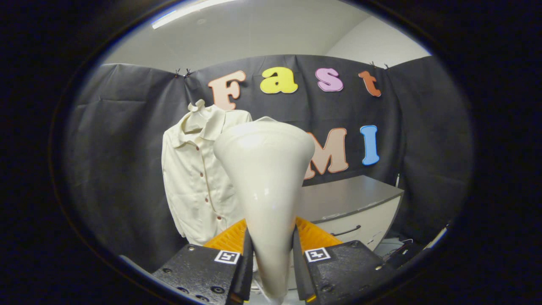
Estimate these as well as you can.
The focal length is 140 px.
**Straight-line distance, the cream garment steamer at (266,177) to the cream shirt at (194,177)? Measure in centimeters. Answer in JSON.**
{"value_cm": 33.8}

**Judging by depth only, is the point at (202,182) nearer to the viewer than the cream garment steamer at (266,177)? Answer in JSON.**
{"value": false}

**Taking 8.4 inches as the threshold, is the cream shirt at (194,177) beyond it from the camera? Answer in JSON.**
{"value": true}

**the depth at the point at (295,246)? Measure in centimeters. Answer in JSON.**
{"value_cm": 7.6}

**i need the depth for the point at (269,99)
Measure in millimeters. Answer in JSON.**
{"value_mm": 747}

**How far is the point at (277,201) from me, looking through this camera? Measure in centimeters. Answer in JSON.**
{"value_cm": 9.5}

